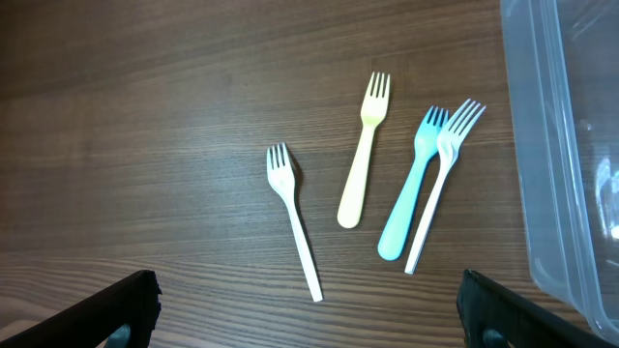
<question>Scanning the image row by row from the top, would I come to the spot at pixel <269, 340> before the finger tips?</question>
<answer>No.</answer>
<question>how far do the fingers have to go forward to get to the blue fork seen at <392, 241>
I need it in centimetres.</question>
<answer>That'd be 17.0cm.</answer>
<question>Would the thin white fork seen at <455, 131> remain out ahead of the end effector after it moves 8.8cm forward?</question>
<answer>Yes.</answer>
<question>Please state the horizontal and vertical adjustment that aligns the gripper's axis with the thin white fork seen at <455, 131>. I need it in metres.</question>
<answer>The alignment correction needed for the thin white fork seen at <455, 131> in the gripper's frame is 0.138m right and 0.022m down.</answer>
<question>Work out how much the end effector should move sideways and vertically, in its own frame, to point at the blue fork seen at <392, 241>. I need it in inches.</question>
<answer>In the tool frame, pointing the fingers straight at the blue fork seen at <392, 241> calls for a shift of 3.1in right and 4.6in down.</answer>
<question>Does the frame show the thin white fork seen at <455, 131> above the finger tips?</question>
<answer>Yes.</answer>
